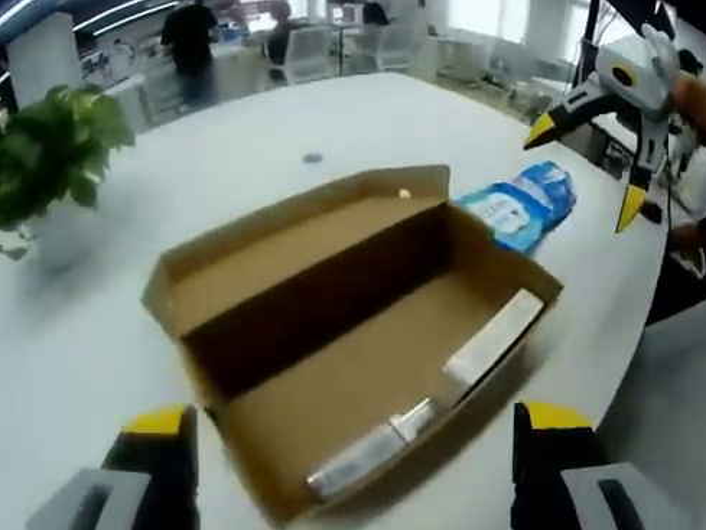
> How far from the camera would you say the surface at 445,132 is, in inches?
25.8 in
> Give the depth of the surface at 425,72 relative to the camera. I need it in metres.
3.351 m
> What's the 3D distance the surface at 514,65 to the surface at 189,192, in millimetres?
4799 mm
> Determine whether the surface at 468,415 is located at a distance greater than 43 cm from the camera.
No
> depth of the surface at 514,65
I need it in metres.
3.318 m
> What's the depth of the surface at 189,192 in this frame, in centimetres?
48.1 cm
